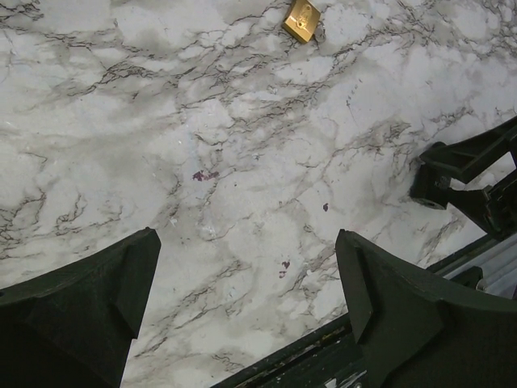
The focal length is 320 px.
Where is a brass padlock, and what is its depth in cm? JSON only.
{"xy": [302, 19], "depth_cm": 31.5}
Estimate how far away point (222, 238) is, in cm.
31.0
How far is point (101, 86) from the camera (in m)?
0.250
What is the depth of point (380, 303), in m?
0.099
